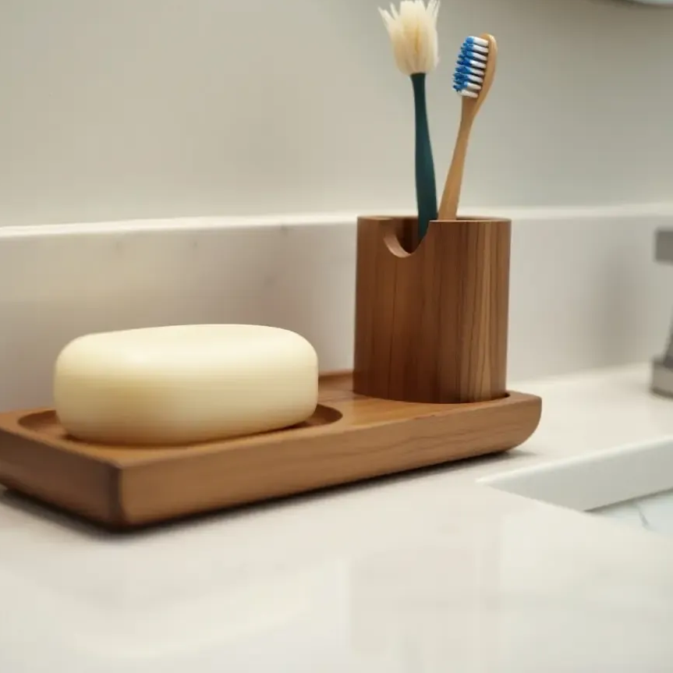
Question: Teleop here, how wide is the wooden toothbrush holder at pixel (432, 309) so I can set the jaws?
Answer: 61 millimetres

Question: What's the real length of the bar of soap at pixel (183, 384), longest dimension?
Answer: 95 millimetres

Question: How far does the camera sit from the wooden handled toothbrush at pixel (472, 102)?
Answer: 738 millimetres

